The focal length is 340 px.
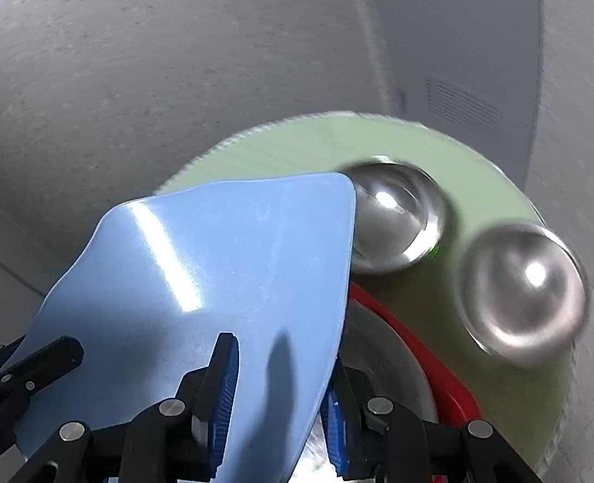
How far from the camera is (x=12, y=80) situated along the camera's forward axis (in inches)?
32.47

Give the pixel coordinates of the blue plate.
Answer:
(225, 280)

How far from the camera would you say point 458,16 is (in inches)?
38.76

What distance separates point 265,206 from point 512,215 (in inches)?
10.51

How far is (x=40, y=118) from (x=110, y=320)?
1.31 m

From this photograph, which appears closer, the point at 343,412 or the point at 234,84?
the point at 343,412

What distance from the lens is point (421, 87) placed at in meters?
1.49

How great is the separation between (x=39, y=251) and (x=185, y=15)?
1.24 m

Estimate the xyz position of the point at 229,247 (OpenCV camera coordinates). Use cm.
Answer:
(-4.1, 0.4, 20.2)

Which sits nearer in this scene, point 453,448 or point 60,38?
point 453,448

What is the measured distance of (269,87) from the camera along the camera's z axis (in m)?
1.46

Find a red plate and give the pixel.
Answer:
(449, 378)

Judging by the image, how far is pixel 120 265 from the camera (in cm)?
21.5

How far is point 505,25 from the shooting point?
82.5 centimetres

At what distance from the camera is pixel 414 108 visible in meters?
1.65

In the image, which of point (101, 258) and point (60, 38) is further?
point (60, 38)

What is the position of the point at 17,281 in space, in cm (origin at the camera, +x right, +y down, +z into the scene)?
(-112.3, 15.0, 100.8)

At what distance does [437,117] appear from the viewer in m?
1.53

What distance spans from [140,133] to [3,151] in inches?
24.81

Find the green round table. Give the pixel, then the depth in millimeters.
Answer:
(465, 186), 344 millimeters
